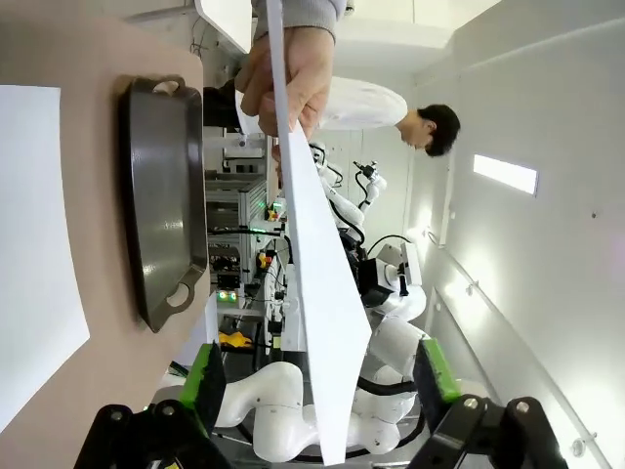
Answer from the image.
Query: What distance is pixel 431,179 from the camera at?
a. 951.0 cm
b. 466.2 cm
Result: b.
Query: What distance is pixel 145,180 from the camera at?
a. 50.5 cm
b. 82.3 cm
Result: a.
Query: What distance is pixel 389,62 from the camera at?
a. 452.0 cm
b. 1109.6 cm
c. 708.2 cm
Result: a.
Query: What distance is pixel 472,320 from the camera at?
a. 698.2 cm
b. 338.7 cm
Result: b.
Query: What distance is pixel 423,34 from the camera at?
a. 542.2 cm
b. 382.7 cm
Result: b.
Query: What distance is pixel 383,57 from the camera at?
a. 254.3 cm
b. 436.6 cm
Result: b.
